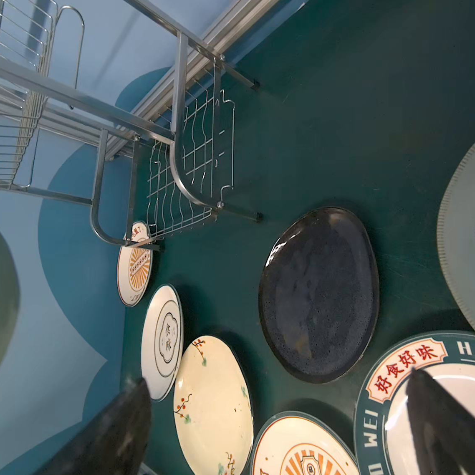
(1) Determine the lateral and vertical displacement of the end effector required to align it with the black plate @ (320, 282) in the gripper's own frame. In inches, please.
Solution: 2.5 inches right, 4.7 inches down
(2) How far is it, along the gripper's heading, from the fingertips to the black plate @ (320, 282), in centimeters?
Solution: 21.6 centimeters
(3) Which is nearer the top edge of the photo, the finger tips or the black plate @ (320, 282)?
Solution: the black plate @ (320, 282)
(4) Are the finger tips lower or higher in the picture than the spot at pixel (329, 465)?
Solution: higher
